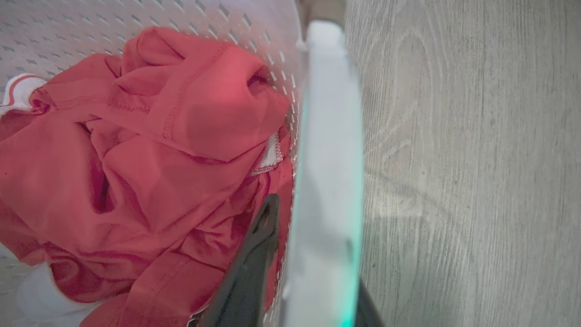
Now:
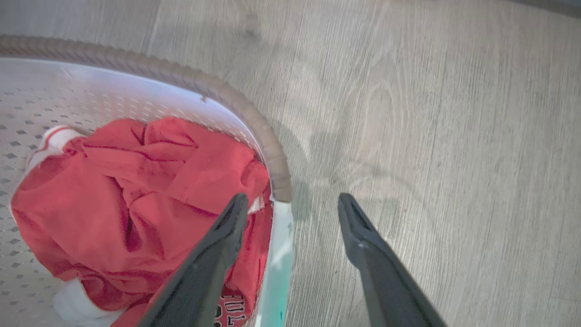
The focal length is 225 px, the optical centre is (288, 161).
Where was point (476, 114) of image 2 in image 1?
[530, 59]
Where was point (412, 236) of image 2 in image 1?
[468, 214]
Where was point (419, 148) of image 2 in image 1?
[466, 104]
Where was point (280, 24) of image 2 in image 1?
out of view
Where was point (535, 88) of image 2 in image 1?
out of view
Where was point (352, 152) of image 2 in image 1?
[381, 115]
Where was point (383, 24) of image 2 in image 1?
out of view
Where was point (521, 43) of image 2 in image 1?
out of view
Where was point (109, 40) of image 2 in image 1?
out of view
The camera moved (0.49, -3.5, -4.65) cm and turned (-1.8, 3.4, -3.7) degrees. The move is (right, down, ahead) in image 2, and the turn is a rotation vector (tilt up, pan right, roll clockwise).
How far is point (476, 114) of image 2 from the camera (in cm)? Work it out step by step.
Match in image 1: (530, 59)
Lens distortion: too large to triangulate
Depth ≈ 26.5 cm
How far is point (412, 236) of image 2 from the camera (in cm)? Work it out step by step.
Match in image 1: (468, 214)
Lens distortion: small
With the camera's turn undone = (468, 214) rotated by (1.8, -3.4, 3.7) degrees = (443, 215)
Disparity in x = 443 − 412 = 31 px
Pixels from centre = 443 − 288 = 155 px
Depth = (focal length × move right − pixels from centre × move ahead) ÷ disparity = (225 × 0.49 − 155 × (-4.65)) ÷ 31 = (110.25 − (-720.75)) ÷ 31 = 831 ÷ 31 = 26.8 cm
